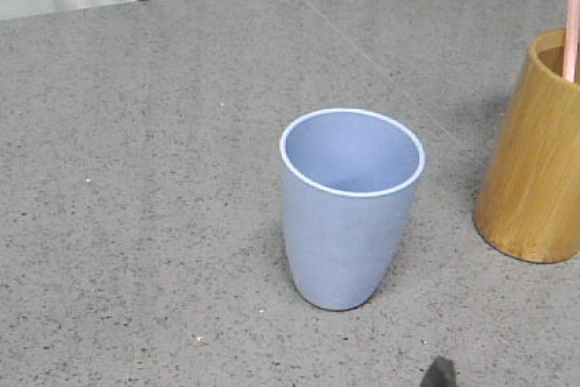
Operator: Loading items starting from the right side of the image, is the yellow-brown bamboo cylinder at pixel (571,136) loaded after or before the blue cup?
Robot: Before
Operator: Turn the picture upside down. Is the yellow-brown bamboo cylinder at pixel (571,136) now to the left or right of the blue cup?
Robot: Left
